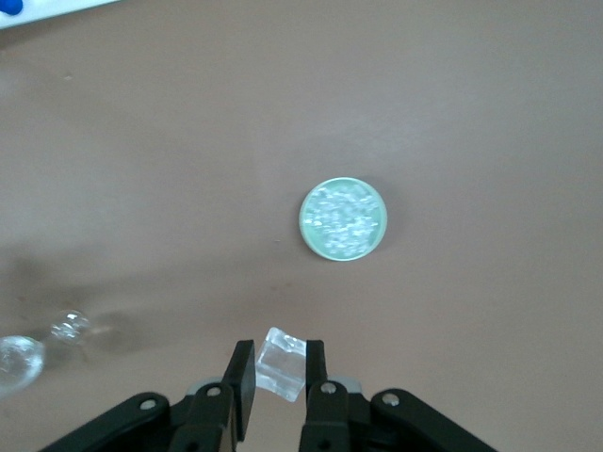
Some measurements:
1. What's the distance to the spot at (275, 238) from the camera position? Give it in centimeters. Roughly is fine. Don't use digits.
sixty-five centimetres
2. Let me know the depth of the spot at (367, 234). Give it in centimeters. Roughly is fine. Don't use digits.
sixty centimetres
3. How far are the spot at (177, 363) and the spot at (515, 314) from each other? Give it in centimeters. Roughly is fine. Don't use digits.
sixty-three centimetres
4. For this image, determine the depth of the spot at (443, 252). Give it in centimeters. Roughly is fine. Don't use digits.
sixty-four centimetres
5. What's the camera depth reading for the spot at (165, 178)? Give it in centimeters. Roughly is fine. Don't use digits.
sixty-four centimetres
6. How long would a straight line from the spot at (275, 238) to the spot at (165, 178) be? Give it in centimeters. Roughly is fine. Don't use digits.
twenty-two centimetres
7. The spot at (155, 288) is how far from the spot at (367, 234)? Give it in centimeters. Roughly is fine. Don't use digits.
forty centimetres
